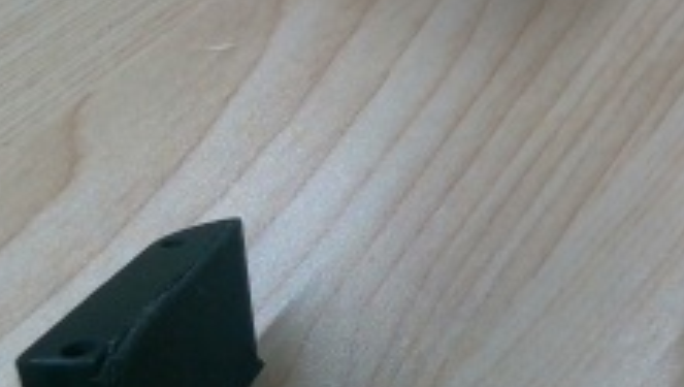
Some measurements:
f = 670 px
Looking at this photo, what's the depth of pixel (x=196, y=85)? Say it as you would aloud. Thirteen centimetres
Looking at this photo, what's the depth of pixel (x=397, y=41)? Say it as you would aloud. Thirteen centimetres
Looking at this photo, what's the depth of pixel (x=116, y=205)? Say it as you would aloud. Twelve centimetres
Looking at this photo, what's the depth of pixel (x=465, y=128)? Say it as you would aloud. Twelve centimetres
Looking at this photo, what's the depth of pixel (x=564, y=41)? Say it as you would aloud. Thirteen centimetres
